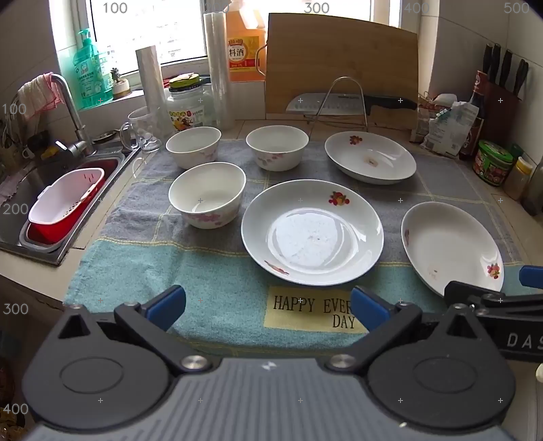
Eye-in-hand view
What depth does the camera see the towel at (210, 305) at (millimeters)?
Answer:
It's about 267 millimeters away.
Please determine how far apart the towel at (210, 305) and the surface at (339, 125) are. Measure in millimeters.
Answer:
The distance is about 524 millimeters.
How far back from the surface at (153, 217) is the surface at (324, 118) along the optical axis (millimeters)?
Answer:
About 216 millimeters.
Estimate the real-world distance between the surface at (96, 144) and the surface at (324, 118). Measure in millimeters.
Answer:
Best guess: 656 millimeters.
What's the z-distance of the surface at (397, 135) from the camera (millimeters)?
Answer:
About 565 millimeters from the camera.
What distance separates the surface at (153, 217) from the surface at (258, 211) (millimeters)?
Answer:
163 millimeters or so.
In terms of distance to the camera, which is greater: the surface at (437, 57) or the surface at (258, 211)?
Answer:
The surface at (437, 57).
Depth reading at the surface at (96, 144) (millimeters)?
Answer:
The surface at (96, 144) sits about 603 millimeters away.
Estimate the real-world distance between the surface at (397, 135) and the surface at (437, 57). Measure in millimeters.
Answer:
They're about 258 millimeters apart.
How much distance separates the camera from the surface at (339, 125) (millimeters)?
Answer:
Somewhere near 581 millimeters.
